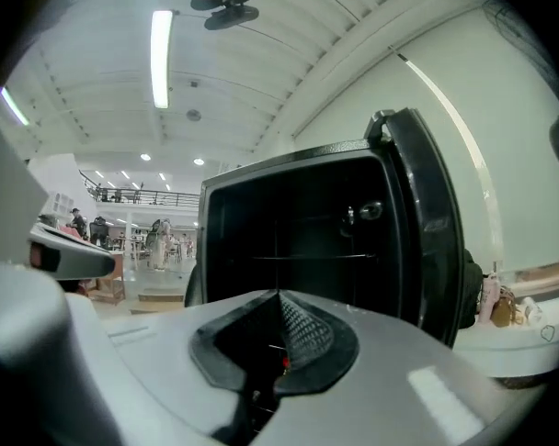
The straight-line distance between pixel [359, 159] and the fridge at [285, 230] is 37.6 centimeters.
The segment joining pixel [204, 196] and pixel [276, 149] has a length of 206.8 centimeters.
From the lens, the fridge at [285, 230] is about 51.6 centimeters away.
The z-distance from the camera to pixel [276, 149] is 201.7 centimeters.
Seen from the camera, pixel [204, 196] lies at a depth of 27.1 centimeters.
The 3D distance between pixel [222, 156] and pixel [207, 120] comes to 77.1 centimeters.
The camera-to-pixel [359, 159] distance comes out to 17.0 centimeters.
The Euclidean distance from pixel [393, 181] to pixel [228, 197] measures 30.1 centimeters.
